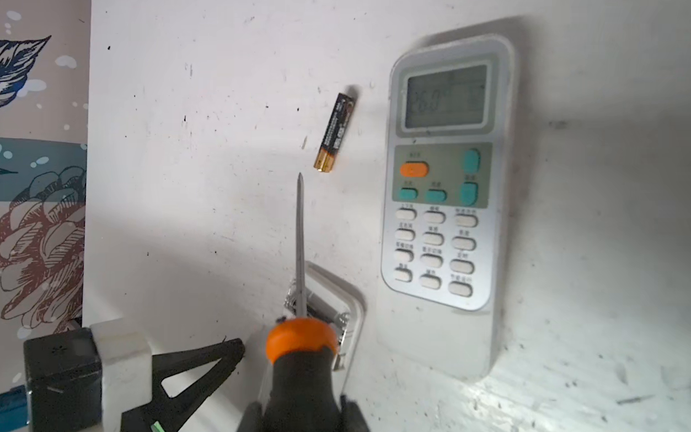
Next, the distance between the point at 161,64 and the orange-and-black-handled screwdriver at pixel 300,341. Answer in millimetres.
353 mm
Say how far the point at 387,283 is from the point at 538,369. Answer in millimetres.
68 mm
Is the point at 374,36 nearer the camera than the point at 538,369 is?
nope
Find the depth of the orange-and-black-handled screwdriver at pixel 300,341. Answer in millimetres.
96 mm
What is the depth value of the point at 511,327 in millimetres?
168 mm
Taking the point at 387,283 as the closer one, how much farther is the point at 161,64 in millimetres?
165 mm
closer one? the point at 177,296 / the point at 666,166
the point at 666,166
